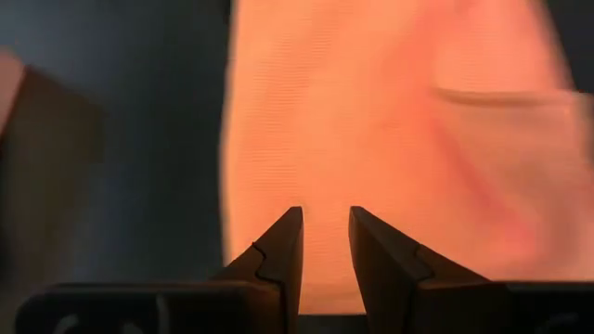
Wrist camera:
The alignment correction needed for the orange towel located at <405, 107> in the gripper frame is 50 millimeters right and 31 millimeters up.
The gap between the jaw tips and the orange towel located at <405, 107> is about 96 millimeters.
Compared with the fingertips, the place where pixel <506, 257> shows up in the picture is lower.
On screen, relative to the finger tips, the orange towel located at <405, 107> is higher.
